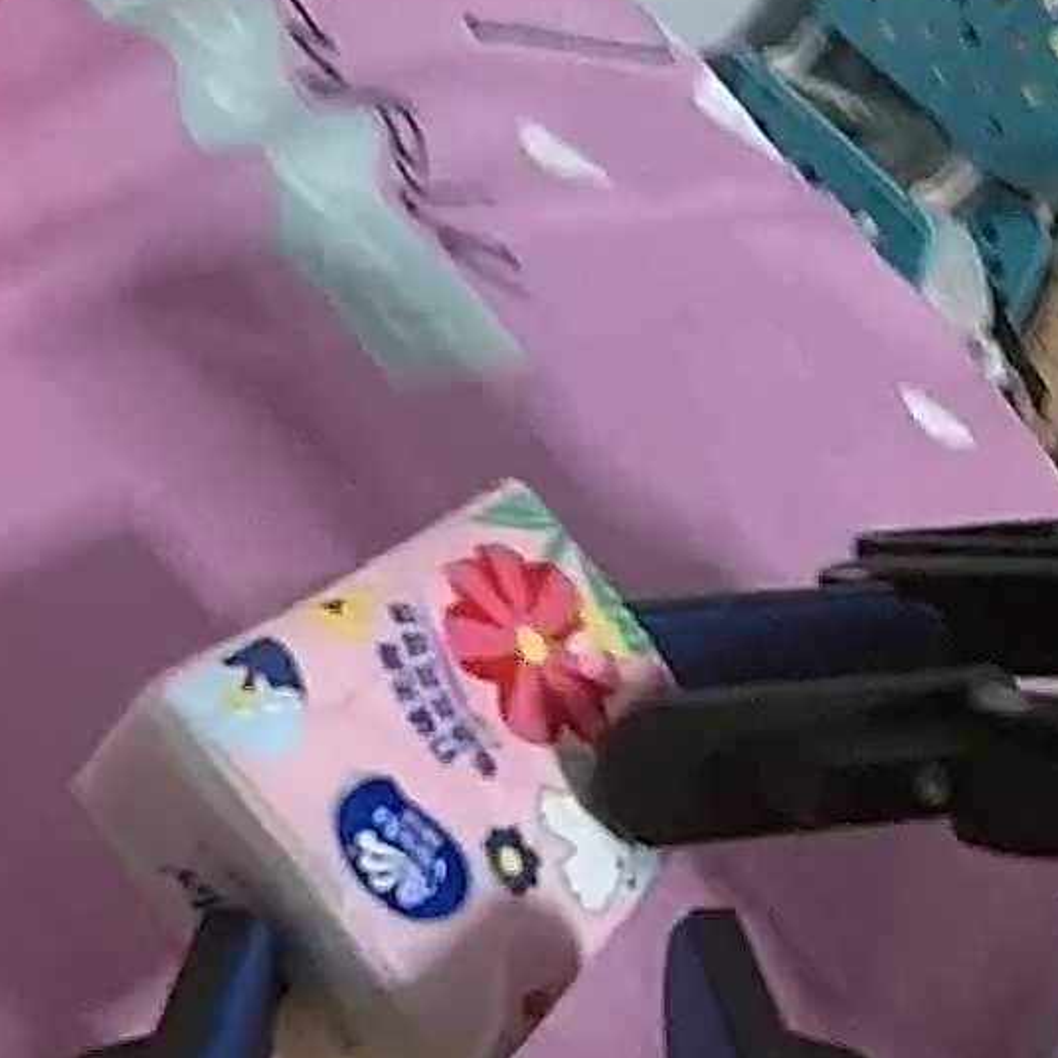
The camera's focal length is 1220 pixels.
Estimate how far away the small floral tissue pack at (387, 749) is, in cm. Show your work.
Real span ~ 5.0 cm
Opposite edges: (280, 614), (572, 983)
Span in pixels = sqrt((572 - 280)**2 + (983 - 614)**2) = 471 px
Distance from the camera = focal length * real span / span in pixels = 1220 * 5.0 / 471 = 13.0 cm
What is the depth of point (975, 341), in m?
0.909
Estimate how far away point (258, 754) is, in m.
0.117
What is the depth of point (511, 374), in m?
0.288
